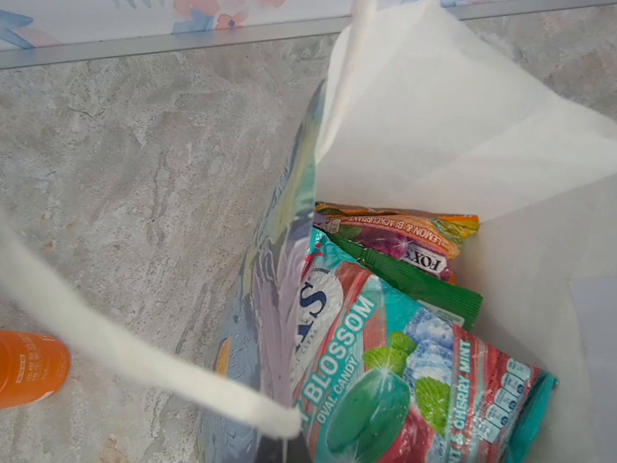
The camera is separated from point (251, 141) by 16 inches.
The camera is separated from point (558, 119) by 6 inches.
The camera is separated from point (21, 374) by 10 inches.
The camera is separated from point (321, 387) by 8 inches.
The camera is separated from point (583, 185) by 8 inches.
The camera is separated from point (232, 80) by 17 inches.
